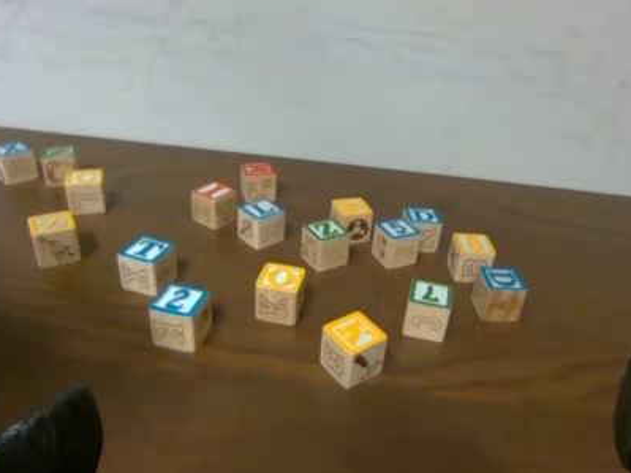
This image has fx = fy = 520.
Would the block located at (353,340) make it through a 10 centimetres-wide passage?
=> yes
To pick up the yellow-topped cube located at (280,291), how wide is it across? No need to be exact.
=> 3 centimetres
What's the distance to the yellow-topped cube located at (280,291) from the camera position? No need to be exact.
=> 35 centimetres
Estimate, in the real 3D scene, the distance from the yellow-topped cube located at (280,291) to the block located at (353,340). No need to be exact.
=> 7 centimetres
